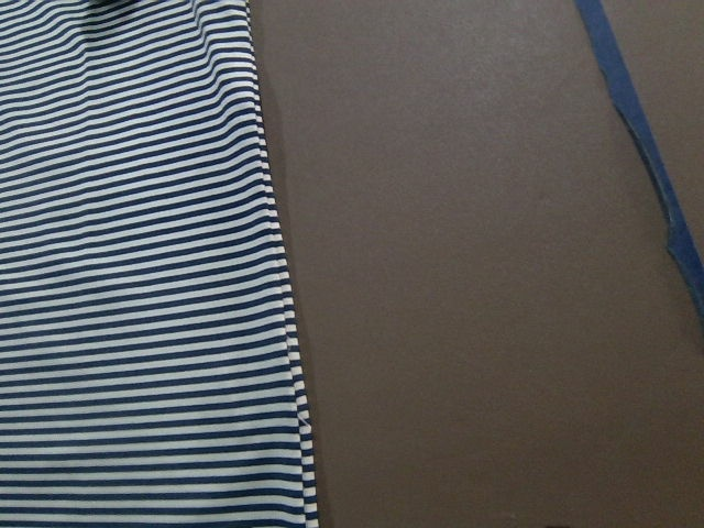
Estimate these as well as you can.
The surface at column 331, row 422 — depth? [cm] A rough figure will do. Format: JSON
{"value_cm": 22}
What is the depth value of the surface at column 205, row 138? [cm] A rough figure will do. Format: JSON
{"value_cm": 27}
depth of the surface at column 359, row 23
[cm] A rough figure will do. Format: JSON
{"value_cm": 26}
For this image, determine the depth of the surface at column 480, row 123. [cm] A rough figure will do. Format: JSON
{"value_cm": 23}
